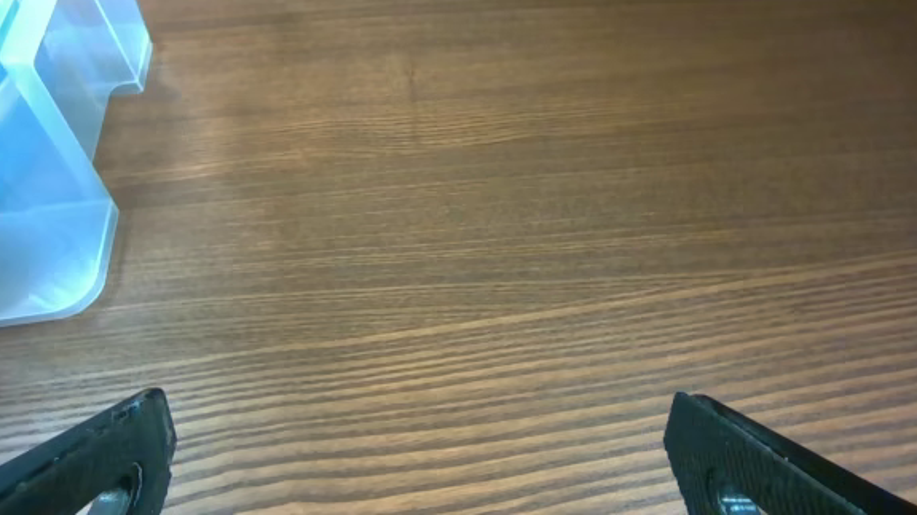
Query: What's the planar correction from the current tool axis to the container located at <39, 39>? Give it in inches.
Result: 7.1 inches left, 2.0 inches up.
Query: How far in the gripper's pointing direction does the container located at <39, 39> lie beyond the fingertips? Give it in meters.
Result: 0.174 meters.
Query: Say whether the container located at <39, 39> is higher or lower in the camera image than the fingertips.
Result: Higher.
